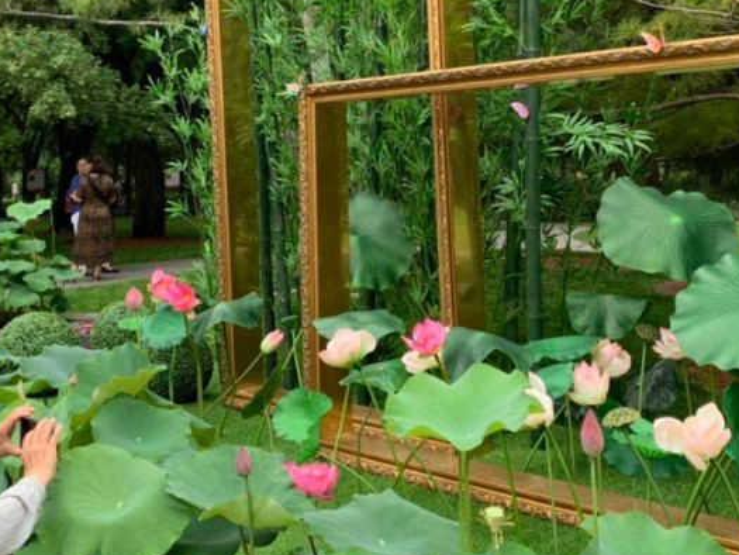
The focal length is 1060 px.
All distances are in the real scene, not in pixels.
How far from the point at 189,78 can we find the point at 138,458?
10.3 ft

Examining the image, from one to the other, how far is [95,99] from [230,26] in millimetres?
5789

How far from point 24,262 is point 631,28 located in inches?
120

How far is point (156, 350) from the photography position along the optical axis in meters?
4.76

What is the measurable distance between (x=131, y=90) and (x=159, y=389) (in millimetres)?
6729

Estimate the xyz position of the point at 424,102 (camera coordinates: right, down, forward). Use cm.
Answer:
(21, -66, 398)

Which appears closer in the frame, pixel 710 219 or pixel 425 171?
pixel 710 219

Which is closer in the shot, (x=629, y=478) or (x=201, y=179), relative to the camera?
(x=629, y=478)

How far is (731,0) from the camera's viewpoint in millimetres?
3536

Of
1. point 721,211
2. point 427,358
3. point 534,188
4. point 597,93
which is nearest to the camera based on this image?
point 427,358

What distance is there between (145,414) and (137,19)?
817 cm

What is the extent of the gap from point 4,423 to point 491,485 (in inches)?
63.2

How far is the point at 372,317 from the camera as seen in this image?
3089 millimetres

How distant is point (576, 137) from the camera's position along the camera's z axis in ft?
12.7

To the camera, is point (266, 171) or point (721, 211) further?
point (266, 171)

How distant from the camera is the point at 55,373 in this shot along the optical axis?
9.27 ft

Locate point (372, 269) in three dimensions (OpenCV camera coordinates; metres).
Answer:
(0.01, -0.03, 3.80)

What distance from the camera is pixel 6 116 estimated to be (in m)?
11.9

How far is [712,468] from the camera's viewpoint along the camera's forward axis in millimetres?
2932

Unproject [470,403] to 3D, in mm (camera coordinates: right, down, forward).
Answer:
(168, 207, 1802)

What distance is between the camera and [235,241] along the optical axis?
433 centimetres

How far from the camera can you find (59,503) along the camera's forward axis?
1.86m

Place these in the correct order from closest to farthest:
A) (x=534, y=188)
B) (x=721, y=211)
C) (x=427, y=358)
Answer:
1. (x=427, y=358)
2. (x=721, y=211)
3. (x=534, y=188)
